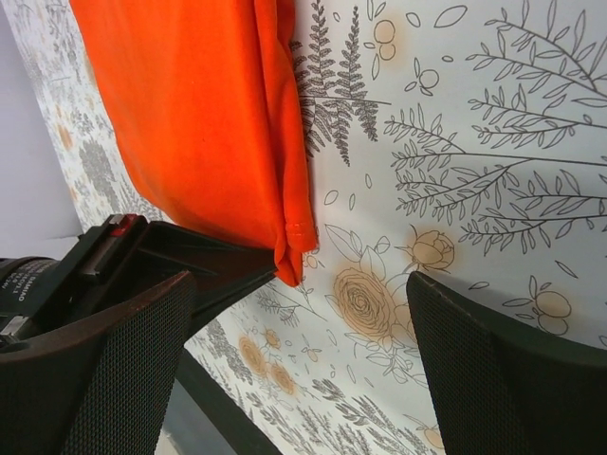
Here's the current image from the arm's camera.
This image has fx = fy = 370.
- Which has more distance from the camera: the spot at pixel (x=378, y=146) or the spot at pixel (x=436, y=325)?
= spot at pixel (x=378, y=146)
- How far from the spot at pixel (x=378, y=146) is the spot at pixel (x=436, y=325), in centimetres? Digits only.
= 7.3
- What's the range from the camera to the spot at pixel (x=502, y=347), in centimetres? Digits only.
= 7.8
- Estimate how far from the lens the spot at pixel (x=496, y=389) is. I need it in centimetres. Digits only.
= 8.0
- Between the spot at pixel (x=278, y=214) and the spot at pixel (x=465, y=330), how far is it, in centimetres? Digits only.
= 11.5
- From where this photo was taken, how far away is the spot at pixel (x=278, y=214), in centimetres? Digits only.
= 19.1
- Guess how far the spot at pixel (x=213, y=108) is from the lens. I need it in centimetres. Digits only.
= 18.7
